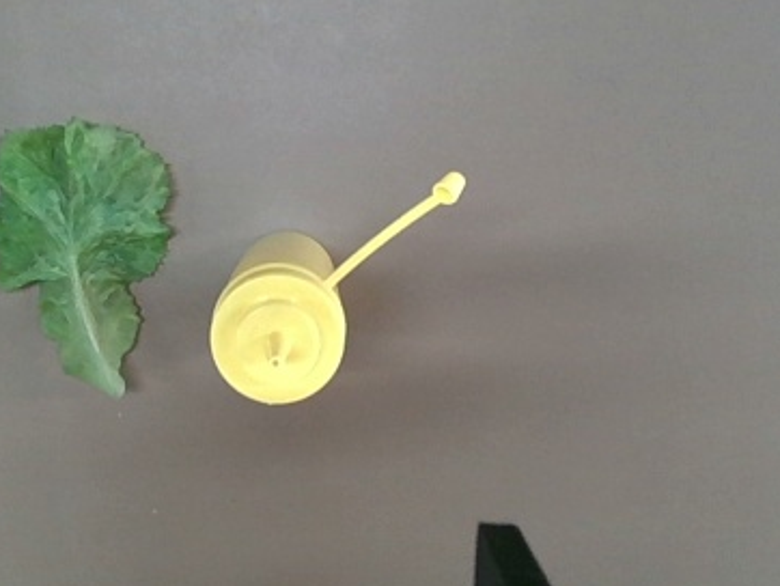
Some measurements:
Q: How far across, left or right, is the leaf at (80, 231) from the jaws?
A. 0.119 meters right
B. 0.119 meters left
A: B.
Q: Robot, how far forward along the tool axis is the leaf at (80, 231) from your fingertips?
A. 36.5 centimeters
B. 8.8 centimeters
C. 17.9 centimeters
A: A.
